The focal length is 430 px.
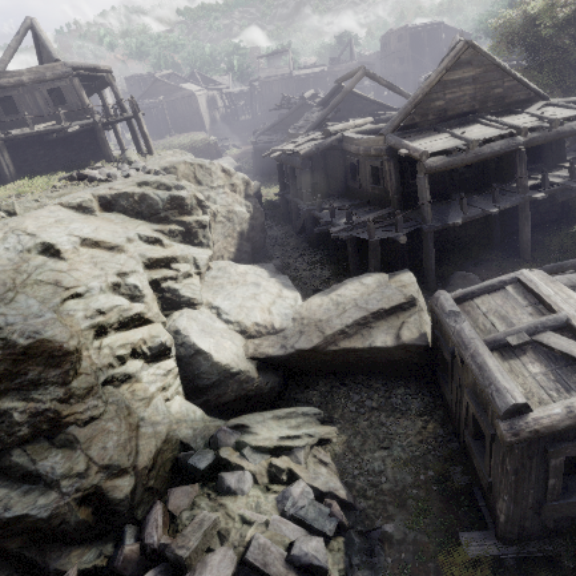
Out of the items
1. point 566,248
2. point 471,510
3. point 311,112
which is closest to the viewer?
point 471,510

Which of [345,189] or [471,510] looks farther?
[345,189]

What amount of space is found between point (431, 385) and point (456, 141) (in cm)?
946

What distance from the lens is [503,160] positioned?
18840mm

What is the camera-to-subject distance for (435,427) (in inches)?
436

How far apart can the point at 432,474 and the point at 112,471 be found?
685 cm

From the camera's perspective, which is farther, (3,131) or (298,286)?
(3,131)

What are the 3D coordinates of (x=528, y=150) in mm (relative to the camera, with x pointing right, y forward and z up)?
(12487, 21321, 7156)

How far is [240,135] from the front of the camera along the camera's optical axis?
59.6 meters

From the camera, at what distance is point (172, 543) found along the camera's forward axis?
8.09 meters

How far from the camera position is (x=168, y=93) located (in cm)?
5664

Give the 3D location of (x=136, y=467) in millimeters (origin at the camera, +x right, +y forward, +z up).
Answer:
(-3086, 9077, -3615)

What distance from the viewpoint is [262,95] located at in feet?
197

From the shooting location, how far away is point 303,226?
2364 cm

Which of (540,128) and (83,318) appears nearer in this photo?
(83,318)

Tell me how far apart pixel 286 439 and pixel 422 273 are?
10.2 metres

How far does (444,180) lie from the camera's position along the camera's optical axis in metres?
18.2

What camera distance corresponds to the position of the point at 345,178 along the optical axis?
2160cm

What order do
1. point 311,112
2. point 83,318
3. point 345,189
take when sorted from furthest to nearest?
point 311,112 > point 345,189 > point 83,318

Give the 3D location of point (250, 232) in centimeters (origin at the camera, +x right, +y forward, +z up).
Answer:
(-184, 2103, 285)

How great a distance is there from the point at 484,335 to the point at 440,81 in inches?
486

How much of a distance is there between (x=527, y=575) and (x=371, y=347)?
567cm

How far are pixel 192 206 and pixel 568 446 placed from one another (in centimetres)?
1337
